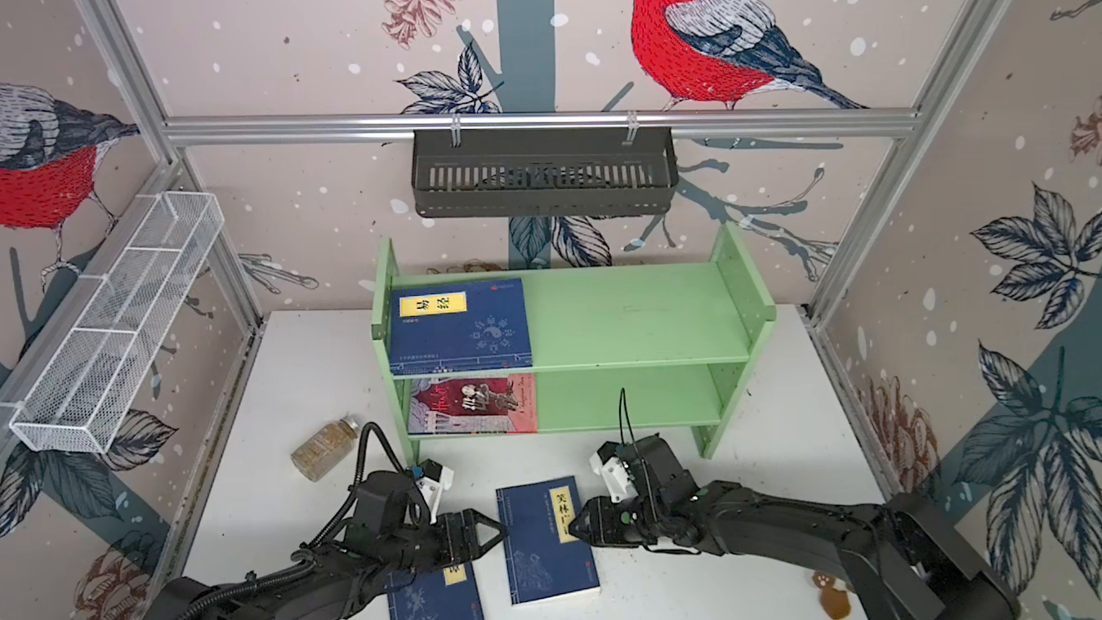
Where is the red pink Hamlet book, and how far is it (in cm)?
(453, 404), 92.5 cm
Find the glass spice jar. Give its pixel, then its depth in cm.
(314, 457), 95.9 cm
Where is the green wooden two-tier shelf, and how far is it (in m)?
(607, 357), 0.790 m
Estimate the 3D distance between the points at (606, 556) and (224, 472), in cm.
64.5
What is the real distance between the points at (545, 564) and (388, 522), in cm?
27.5
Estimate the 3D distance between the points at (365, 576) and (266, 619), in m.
0.20
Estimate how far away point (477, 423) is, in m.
0.90
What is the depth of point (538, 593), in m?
0.85
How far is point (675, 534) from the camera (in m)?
0.69
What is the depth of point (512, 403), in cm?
92.4
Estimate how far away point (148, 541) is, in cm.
92.1
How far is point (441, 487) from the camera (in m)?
0.83
